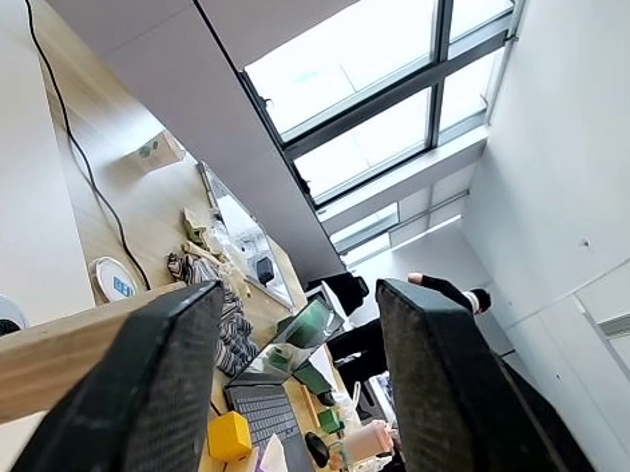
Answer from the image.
farther from camera: the point at (x=98, y=66) or the point at (x=190, y=301)?
The point at (x=98, y=66).
Where along the depth axis is the point at (x=58, y=409), counting from the camera?
5.7 cm.
Which is the far one, the point at (x=446, y=363) or the point at (x=224, y=463)?
The point at (x=224, y=463).
Check if the point at (x=36, y=111) is closer to camera than the point at (x=109, y=203). Return a boolean.
True
Estimate the real-world distance between the point at (x=446, y=363) and the point at (x=58, y=409).
6.0 cm.
how far is the point at (x=190, y=301) from the point at (x=224, y=463) in real life
64.2 cm.
